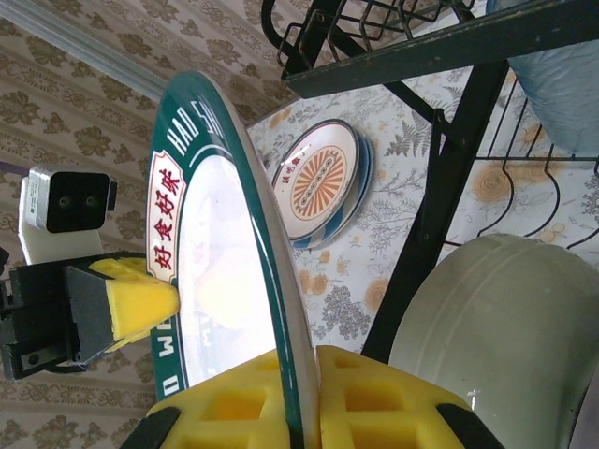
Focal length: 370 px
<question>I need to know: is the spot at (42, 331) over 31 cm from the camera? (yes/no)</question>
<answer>No.</answer>
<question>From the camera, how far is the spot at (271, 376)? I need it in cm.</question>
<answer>Maybe 7 cm.</answer>
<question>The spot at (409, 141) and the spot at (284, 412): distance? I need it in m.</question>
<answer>Around 0.45 m.</answer>
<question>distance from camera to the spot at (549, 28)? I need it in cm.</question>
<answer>Approximately 11 cm.</answer>
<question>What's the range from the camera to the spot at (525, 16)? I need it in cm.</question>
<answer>I'd estimate 11 cm.</answer>
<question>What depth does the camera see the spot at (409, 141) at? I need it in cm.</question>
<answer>Close to 47 cm.</answer>
